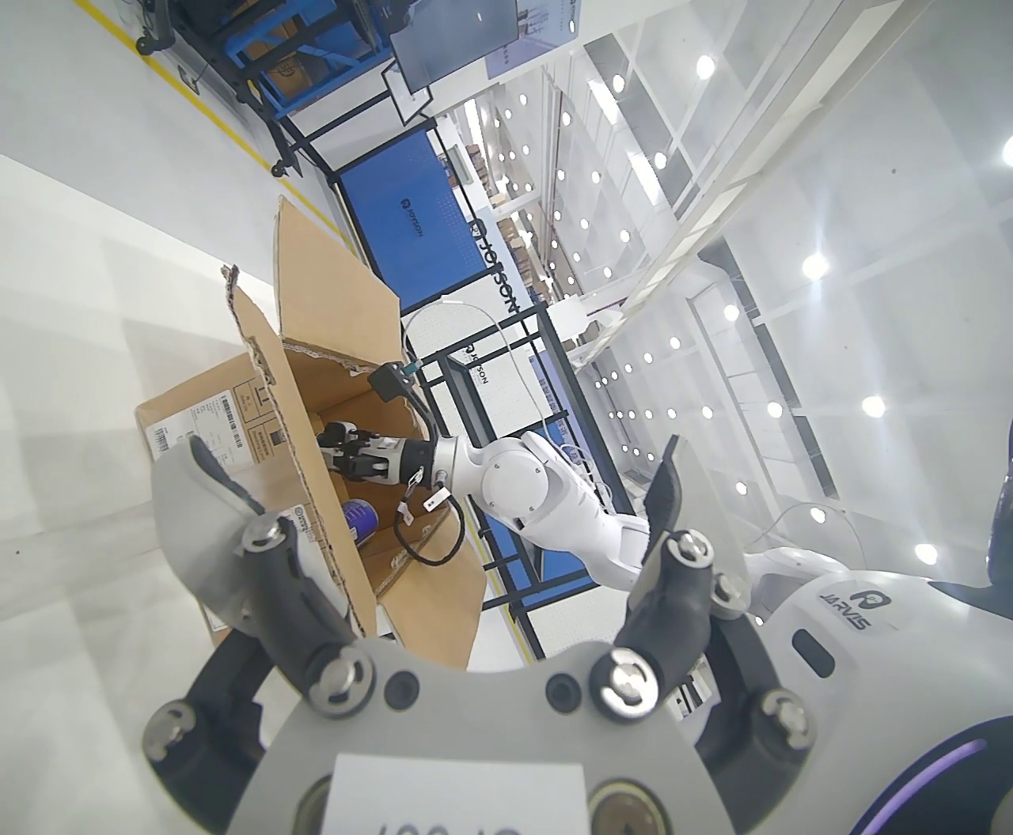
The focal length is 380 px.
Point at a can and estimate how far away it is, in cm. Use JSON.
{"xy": [360, 514], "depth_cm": 50.7}
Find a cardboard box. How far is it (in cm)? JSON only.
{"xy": [230, 413], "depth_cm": 31.8}
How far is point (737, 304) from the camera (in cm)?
459.8
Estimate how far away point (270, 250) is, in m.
2.025
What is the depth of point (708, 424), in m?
5.537
